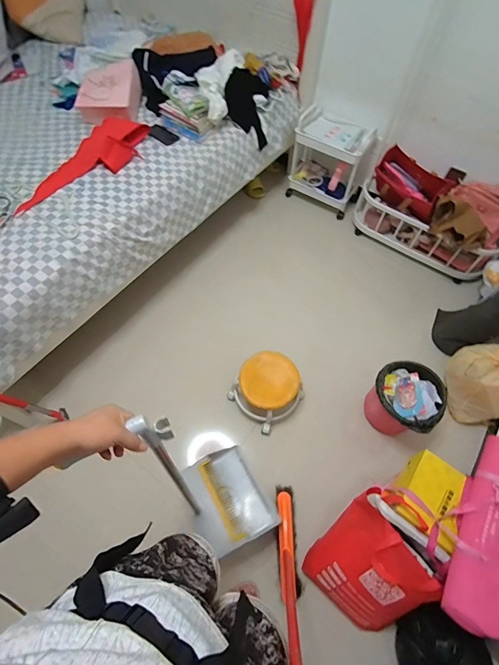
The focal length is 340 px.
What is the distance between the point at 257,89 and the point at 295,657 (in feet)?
6.837

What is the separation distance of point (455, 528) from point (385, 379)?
0.553 meters

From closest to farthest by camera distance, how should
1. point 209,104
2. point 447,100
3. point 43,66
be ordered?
1. point 209,104
2. point 447,100
3. point 43,66

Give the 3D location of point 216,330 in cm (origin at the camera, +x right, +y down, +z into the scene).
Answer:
(-17.4, -0.8, 176.1)

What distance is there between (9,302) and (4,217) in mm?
394

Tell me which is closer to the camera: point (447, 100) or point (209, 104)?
point (209, 104)

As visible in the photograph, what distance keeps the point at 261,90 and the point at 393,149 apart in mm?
769

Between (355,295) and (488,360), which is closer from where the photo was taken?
(488,360)

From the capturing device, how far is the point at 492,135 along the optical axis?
169.5 cm

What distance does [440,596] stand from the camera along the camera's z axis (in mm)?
921

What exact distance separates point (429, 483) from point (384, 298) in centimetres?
131.7

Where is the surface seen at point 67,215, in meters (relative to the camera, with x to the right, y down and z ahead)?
(-0.699, -0.450, 1.299)

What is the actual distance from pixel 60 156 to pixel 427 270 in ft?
6.822

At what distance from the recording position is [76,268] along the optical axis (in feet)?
4.015

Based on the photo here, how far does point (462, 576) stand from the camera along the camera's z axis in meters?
0.894

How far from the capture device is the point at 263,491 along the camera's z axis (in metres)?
1.232

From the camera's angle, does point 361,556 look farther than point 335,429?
No

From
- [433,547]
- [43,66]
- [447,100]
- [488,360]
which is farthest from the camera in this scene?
[43,66]

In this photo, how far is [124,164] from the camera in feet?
4.829

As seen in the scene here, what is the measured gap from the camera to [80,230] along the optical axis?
4.125ft

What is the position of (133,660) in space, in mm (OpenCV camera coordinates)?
(-99, 282, 290)

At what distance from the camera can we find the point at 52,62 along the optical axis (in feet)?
6.564

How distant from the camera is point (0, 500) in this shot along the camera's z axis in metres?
0.374
